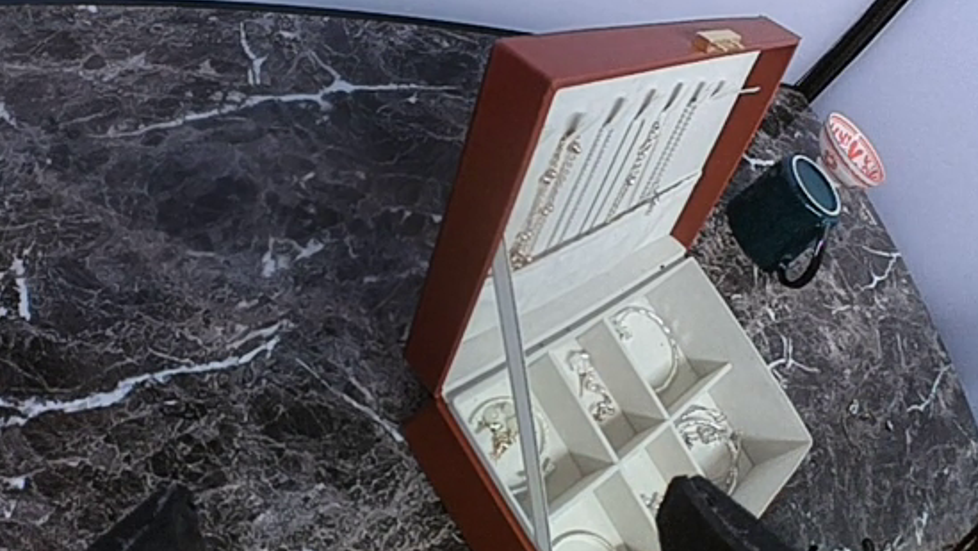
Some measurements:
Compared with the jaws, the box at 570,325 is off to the right.
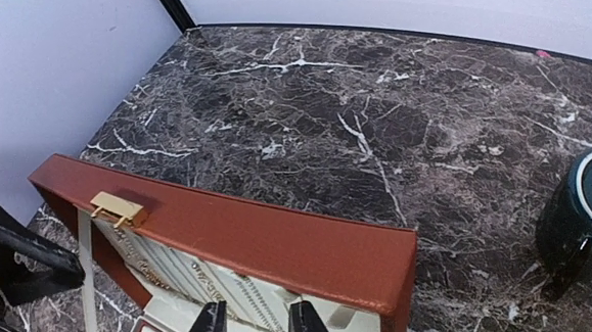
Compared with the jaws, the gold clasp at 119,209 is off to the left.
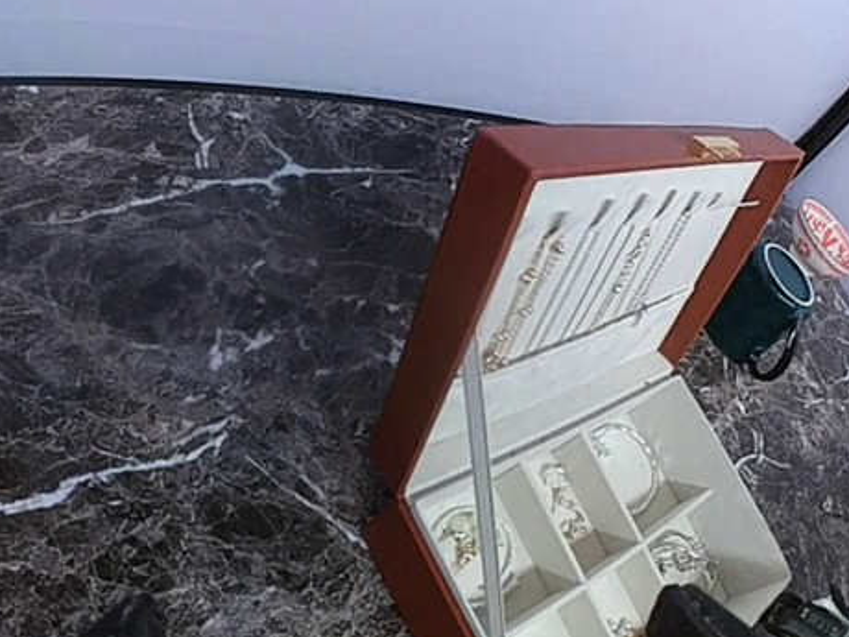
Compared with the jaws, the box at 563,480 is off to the right.
